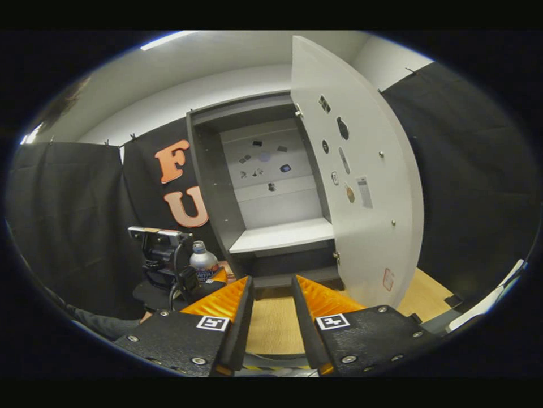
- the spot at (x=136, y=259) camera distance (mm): 1001
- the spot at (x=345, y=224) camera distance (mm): 400
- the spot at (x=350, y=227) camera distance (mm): 364
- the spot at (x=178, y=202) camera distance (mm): 1070
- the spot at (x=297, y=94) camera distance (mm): 466
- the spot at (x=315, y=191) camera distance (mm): 916
